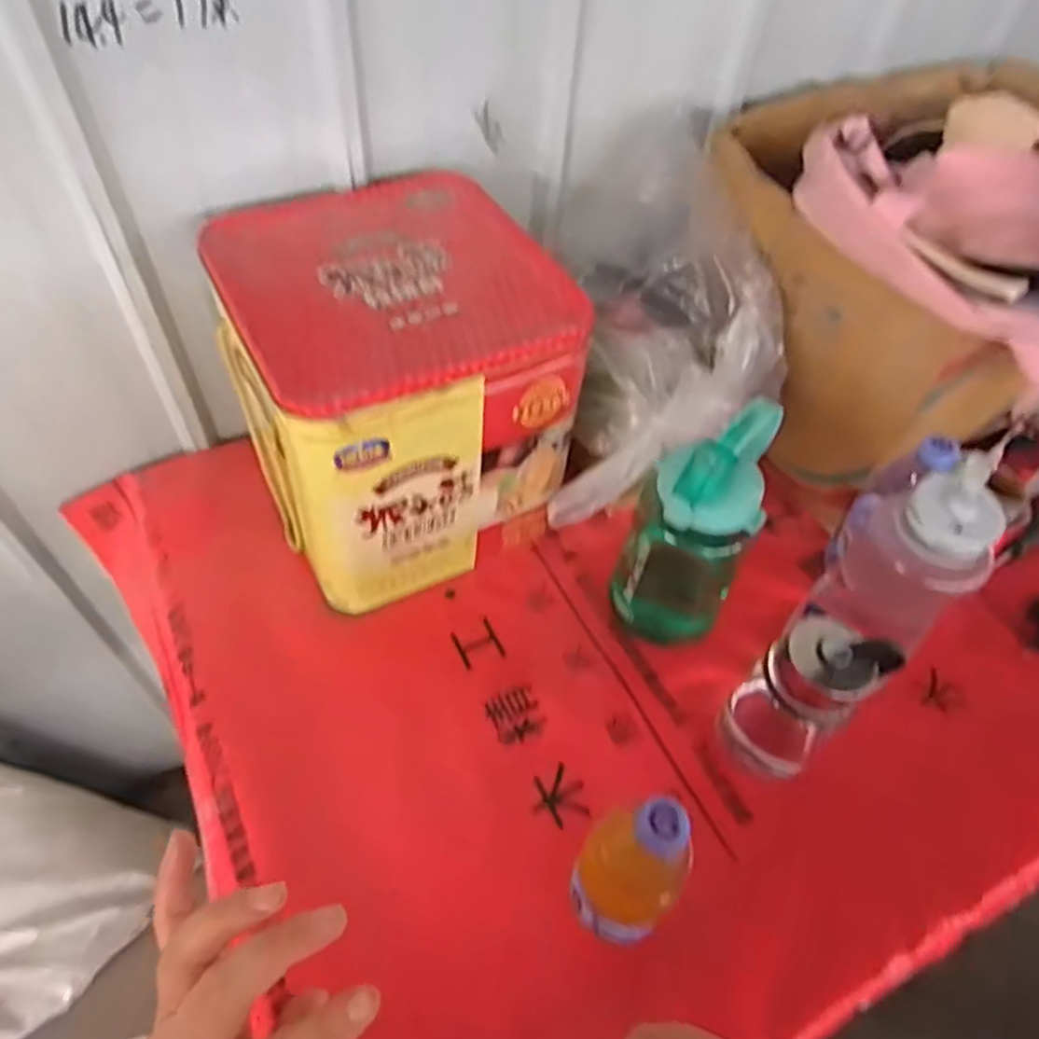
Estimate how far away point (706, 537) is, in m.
0.597
